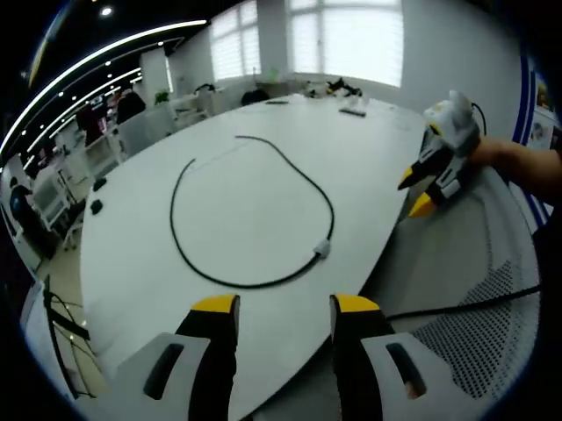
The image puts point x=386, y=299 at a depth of 24.2 cm.
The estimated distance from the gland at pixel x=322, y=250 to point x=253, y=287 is 12.8 cm.
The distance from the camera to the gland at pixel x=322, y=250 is 30.1 cm.
